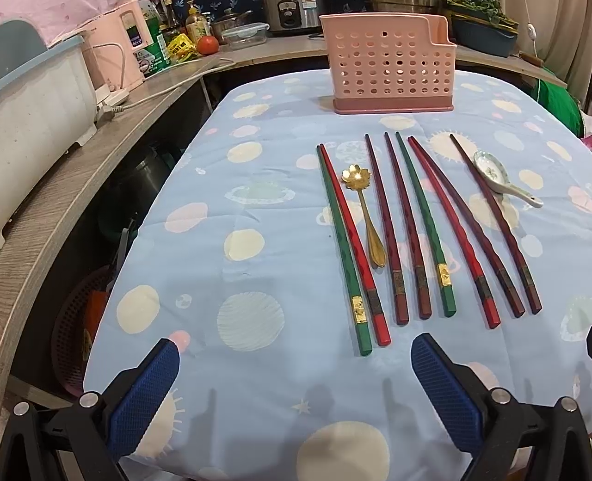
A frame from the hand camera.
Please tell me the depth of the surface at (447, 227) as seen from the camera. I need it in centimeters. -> ~21.4 centimeters
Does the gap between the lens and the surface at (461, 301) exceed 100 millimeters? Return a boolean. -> true
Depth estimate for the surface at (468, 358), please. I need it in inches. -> ~5.6 inches
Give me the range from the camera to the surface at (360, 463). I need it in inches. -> ~4.6 inches
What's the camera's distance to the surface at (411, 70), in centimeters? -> ~31.5 centimeters
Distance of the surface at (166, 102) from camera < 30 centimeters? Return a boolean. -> false
